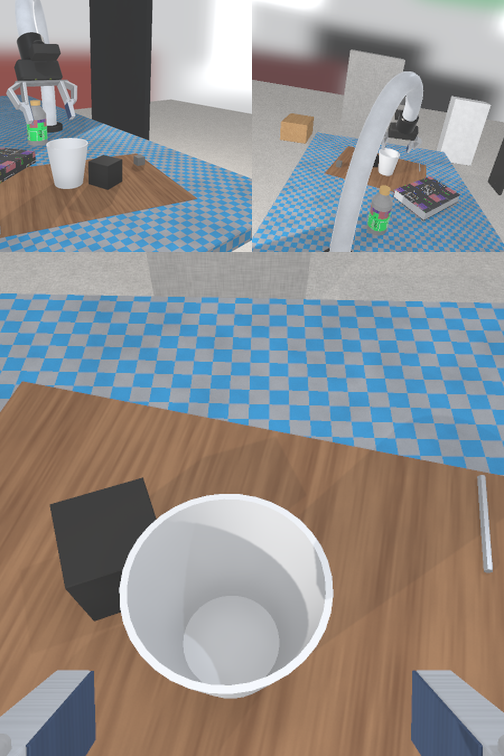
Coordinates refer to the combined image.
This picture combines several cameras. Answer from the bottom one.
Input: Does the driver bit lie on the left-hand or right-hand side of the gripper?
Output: Right.
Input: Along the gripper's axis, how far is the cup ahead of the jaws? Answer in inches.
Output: 5.9 inches.
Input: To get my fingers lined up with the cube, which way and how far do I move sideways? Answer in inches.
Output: Left 3.1 inches.
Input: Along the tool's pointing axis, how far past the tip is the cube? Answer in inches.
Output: 4.6 inches.
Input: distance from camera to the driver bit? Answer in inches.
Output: 11.8 inches.
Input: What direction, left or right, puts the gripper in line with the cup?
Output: Left.
